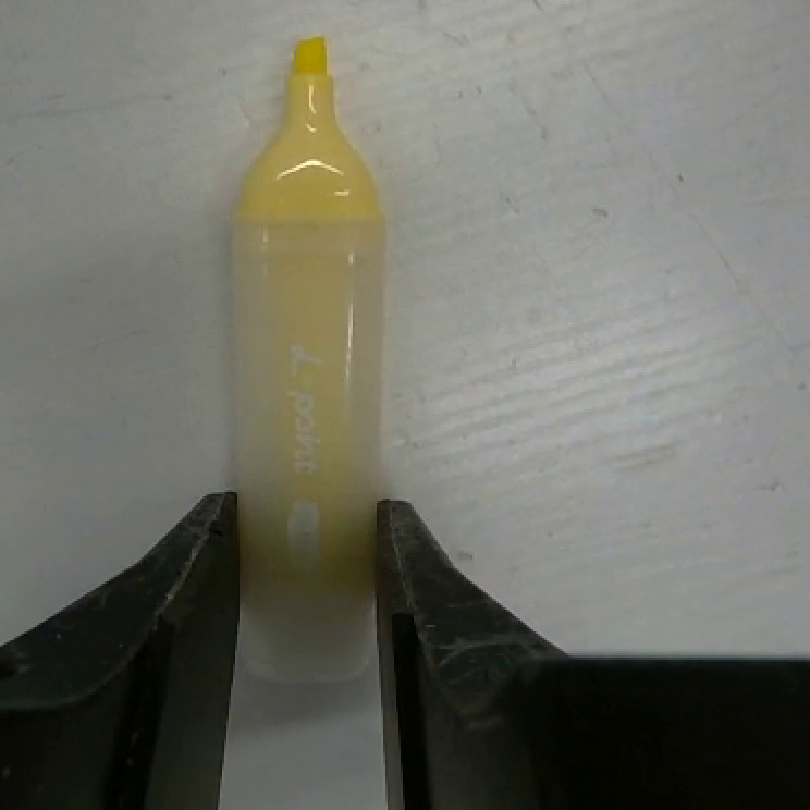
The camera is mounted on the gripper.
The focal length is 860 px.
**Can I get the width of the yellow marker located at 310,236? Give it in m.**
0.023 m

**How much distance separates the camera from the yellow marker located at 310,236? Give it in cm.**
12.8 cm

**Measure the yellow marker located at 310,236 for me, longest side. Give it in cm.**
10.4 cm

